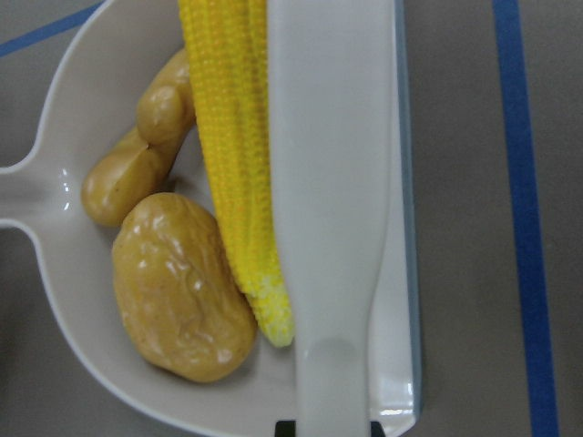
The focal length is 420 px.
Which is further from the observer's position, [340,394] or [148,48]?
[148,48]

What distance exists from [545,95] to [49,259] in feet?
0.770

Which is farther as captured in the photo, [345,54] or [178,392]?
[178,392]

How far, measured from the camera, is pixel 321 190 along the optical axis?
0.096 meters

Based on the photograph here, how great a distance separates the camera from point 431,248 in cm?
19.1

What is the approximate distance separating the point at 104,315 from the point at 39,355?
124 millimetres

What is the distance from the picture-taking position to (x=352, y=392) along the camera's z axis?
10.0 cm

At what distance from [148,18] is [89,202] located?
10.1cm

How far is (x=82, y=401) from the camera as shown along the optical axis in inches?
10.80

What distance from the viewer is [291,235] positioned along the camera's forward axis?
9.8cm

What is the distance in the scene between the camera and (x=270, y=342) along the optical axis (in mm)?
213

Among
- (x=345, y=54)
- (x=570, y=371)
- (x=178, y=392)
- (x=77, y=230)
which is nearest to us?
(x=345, y=54)

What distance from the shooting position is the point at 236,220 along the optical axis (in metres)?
0.184

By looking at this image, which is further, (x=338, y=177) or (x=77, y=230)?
(x=77, y=230)

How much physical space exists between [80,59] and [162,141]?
0.056m

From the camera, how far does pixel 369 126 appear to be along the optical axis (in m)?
0.095

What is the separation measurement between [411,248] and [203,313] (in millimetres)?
98

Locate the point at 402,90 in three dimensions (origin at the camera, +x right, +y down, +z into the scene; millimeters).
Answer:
(52, -60, 198)

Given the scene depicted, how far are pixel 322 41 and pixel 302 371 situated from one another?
77mm

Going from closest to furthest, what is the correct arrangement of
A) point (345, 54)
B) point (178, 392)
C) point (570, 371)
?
point (345, 54)
point (570, 371)
point (178, 392)

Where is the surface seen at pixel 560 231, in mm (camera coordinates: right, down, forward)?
(109, 6, 171)

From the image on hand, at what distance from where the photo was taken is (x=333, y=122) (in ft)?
0.311

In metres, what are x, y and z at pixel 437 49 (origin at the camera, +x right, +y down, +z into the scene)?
(0.066, -0.076, 0.192)
